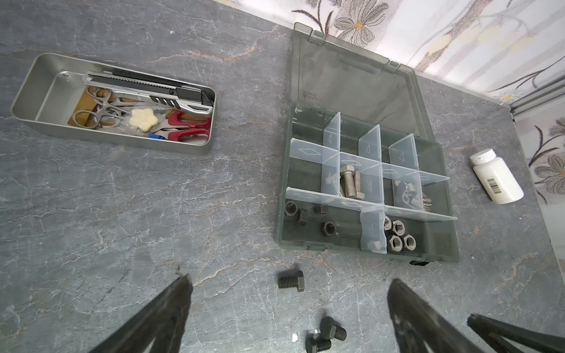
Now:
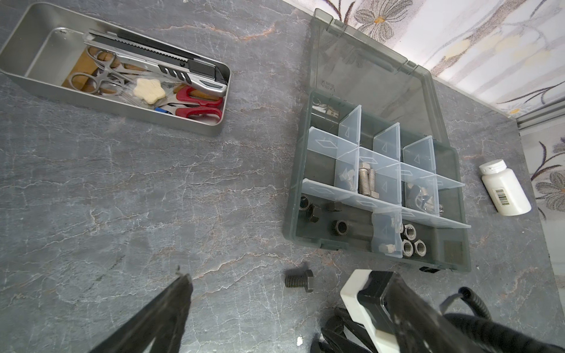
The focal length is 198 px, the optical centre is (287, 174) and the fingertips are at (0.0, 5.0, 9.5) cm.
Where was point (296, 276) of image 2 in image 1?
[288, 277]
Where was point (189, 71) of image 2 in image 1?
[177, 98]
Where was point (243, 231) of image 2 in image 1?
[236, 239]
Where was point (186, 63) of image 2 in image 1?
[174, 90]
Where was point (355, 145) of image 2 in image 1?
[335, 151]
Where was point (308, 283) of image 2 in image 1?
[299, 283]
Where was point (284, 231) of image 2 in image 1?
[274, 236]
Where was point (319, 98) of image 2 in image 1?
[301, 109]
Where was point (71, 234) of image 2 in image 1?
[83, 253]
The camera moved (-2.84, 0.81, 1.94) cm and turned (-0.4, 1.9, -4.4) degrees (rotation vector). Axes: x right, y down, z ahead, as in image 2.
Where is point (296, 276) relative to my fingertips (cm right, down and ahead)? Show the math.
Same point in image 1: (288, 277)
Lens distortion: small
Without the rotation = (288, 277) rotated by (0.4, -1.9, 4.4) degrees = (274, 275)
Shift in x = 274 − 296 = -22 px
Pixels from centre = 274 − 287 = -13 px
Depth = (focal length × move right − pixels from centre × move ahead) / shift = (198 × (-2.84) − (-13) × 1.94) / (-22) = (-562.32 − (-25.22)) / (-22) = -537.1 / (-22) = 24.4 cm
Right of the camera ≈ 1.1 cm
Down from the camera ≈ 11.8 cm
From the fingertips = (right, down, depth) − fingertips = (1.1, 11.8, 24.4) − (0.0, 5.0, 9.5) = (1.1, 6.8, 14.9) cm
Is that point where the fingertips would close? no
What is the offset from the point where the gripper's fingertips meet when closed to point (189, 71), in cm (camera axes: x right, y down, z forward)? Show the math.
Same point in image 1: (177, 98)
Lens distortion: small
Without the rotation = (177, 98) rotated by (0.4, -1.9, 4.4) degrees = (174, 86)
Shift in x = 174 − 189 = -15 px
Pixels from centre = 174 − 287 = -113 px
Depth = (focal length × move right − pixels from centre × move ahead) / shift = (198 × (-2.84) − (-113) × 1.94) / (-15) = (-562.32 − (-219.22)) / (-15) = -343.1 / (-15) = 22.9 cm
Right of the camera ≈ -11.4 cm
Down from the camera ≈ -11.2 cm
From the fingertips = (right, down, depth) − fingertips = (-11.4, -11.2, 22.9) − (0.0, 5.0, 9.5) = (-11.4, -16.2, 13.4) cm
Is that point where the fingertips would close? no
